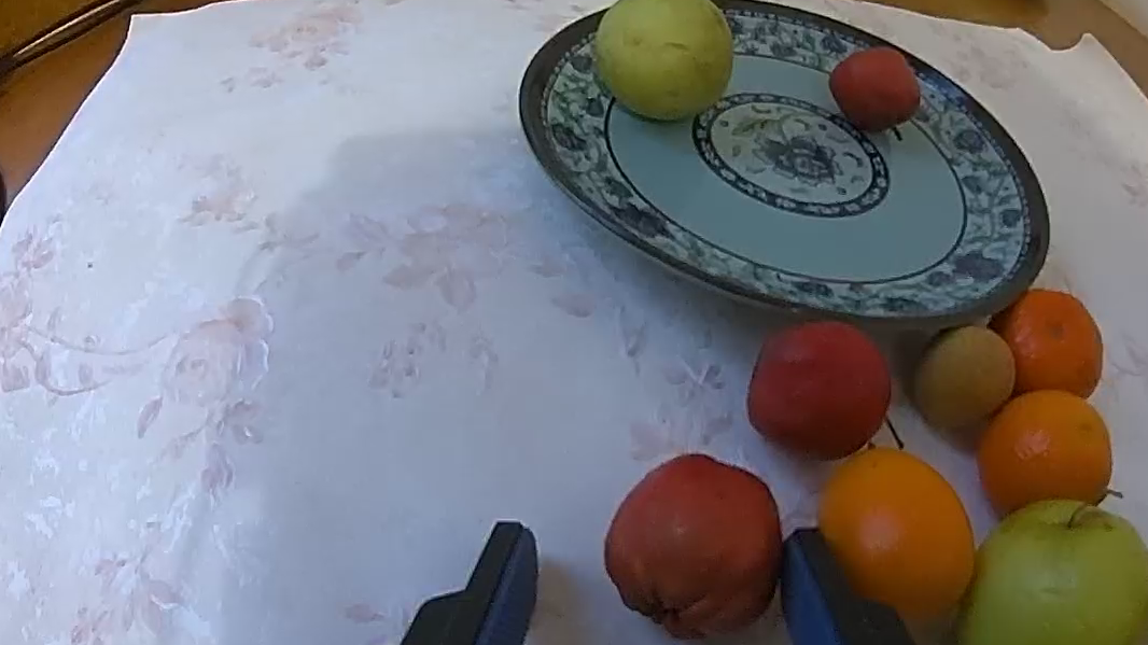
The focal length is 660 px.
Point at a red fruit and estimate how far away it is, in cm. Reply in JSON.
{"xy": [695, 538], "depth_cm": 10.6}
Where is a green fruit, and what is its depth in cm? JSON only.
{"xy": [666, 42], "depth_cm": 17.8}
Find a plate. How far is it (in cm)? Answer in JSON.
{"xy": [761, 198], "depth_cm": 19.1}
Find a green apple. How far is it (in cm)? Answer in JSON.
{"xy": [1060, 597], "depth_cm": 10.1}
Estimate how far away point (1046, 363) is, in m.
0.151
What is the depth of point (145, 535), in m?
0.113
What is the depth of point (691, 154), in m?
0.198
